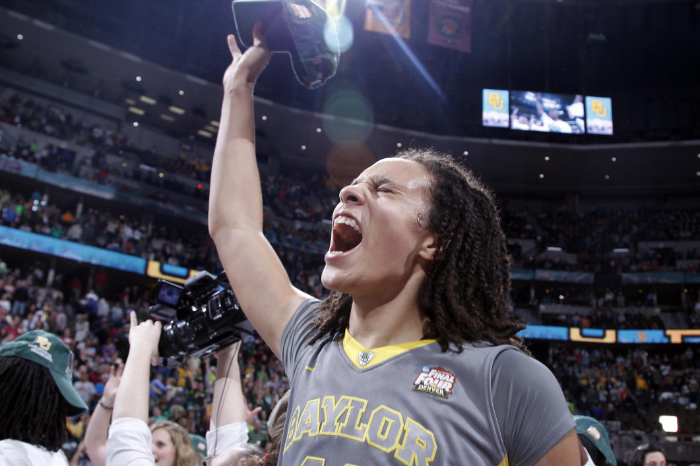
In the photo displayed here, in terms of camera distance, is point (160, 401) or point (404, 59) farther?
point (404, 59)

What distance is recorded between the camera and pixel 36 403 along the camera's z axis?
2.23m

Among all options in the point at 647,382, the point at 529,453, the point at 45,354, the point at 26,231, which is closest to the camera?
the point at 529,453

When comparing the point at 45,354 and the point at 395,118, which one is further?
the point at 395,118

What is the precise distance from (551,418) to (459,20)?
2278 centimetres

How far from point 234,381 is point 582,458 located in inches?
54.2

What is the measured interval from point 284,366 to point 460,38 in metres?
21.9

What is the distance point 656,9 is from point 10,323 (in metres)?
25.8

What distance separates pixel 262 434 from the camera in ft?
8.55

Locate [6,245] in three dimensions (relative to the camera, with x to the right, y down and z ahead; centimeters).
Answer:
(-947, 35, 1701)

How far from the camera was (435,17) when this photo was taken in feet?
72.0

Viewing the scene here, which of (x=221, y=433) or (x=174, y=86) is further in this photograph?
(x=174, y=86)

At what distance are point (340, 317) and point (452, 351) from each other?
36 centimetres

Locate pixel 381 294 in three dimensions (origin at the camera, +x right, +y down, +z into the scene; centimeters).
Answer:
(7, 14, 144)

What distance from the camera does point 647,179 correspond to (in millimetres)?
27429

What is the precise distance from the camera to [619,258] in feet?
84.8

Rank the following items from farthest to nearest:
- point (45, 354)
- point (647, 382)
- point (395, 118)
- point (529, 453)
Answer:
point (395, 118) > point (647, 382) > point (45, 354) > point (529, 453)

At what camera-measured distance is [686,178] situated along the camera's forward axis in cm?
2711

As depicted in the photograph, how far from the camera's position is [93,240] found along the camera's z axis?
18.5m

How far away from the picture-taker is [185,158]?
80.7ft

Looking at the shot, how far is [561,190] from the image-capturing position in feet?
95.2

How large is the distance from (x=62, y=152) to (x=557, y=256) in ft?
63.5

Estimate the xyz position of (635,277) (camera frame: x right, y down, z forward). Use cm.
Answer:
(1113, 175, 2480)
